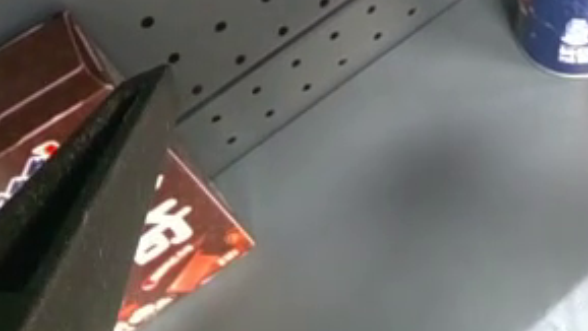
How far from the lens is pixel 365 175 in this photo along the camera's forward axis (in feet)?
1.17

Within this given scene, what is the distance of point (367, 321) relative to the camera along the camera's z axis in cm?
32.2

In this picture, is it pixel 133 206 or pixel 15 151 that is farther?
pixel 15 151

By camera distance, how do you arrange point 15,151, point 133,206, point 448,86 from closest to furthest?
point 133,206 < point 15,151 < point 448,86

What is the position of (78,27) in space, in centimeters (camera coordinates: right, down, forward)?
(-7.6, -5.0, 25.0)

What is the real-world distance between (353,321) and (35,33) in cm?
18.5

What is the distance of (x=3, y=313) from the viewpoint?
79mm

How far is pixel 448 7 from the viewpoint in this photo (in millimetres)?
386

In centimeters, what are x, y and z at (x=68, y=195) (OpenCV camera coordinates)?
(-3.1, 0.4, 10.1)

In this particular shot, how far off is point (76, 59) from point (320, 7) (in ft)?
0.44

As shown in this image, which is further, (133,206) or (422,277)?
(422,277)

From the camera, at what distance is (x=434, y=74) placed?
14.66 inches

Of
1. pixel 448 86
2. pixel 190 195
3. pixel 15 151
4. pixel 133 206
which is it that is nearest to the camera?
pixel 133 206

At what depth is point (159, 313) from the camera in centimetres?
35.1

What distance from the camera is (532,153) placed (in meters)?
0.34

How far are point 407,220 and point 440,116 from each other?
0.06 metres

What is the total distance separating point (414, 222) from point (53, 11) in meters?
0.19

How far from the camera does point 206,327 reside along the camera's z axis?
1.119 feet

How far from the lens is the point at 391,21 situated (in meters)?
0.37

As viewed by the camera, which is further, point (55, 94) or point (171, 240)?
point (171, 240)

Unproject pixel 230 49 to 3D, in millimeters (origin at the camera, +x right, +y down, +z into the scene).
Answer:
(-29, -55, 320)

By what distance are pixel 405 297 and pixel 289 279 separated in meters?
0.06

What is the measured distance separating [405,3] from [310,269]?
0.499ft
